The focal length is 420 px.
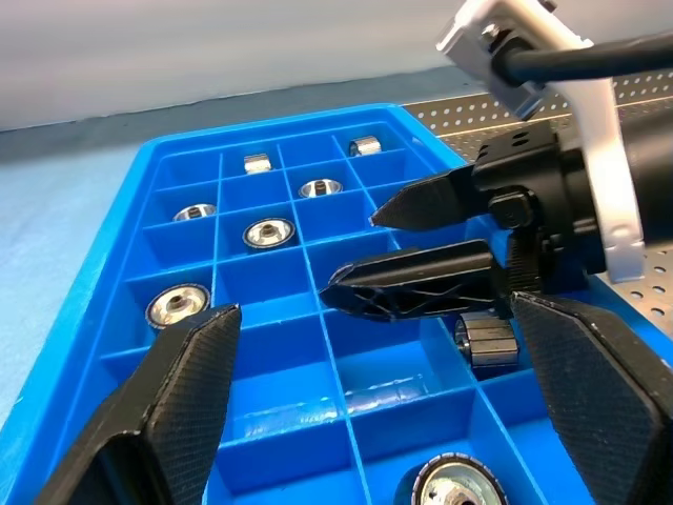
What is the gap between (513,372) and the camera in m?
0.17

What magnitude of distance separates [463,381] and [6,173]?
0.50 meters

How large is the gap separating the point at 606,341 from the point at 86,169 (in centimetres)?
48.8

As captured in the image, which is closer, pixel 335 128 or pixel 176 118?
pixel 335 128

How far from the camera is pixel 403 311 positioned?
0.16 m

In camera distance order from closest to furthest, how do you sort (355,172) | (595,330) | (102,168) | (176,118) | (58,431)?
(595,330), (58,431), (355,172), (102,168), (176,118)

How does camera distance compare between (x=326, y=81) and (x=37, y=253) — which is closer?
(x=37, y=253)

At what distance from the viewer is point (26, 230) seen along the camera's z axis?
341mm

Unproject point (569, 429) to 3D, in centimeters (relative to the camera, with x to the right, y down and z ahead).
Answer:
(4.5, 3.5, 8.1)

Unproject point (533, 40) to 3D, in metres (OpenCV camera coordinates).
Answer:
(0.060, -0.066, 0.127)

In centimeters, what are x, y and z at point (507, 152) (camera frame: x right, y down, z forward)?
(6.2, -3.8, 15.3)

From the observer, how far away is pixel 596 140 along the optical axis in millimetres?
126

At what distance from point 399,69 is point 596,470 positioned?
0.66m

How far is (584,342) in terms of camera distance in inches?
2.93

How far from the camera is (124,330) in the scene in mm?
200

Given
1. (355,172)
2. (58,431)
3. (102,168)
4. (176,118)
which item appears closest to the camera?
(58,431)

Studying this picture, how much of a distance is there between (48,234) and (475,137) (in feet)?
1.35

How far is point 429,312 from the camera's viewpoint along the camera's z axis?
162mm

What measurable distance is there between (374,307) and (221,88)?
1.735 ft

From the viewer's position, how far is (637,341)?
0.230 feet

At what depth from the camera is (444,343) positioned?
17.8 centimetres

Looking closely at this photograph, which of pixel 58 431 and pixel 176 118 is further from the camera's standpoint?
pixel 176 118

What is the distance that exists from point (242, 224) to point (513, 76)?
186 mm
